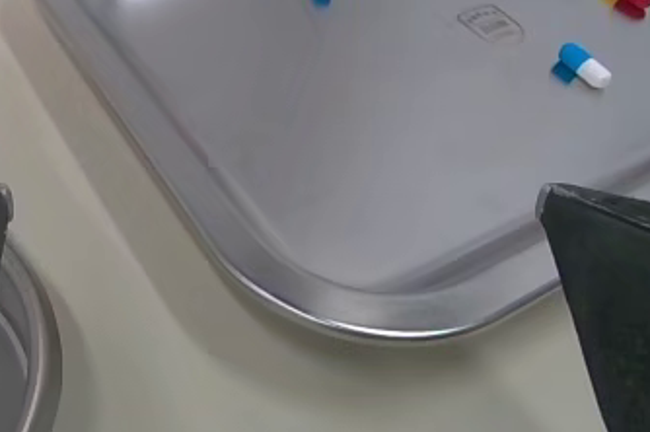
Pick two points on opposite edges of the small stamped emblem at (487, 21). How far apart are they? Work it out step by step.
True span ≈ 2.1 cm
Edges: (470, 8), (515, 42)
Span in the image = √((515 − 470)² + (42 − 8)²) = 56 px
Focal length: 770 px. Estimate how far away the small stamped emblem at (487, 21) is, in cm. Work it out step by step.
Depth = focal length × true span / span in the image = 770 × 2.1 / 56 = 28.9 cm
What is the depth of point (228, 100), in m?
0.242
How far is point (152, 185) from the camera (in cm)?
21.5
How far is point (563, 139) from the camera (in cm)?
24.1
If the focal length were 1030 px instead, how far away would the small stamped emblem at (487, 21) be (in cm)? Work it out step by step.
Depth = focal length × true span / span in the image = 1030 × 2.1 / 56 = 38.6 cm
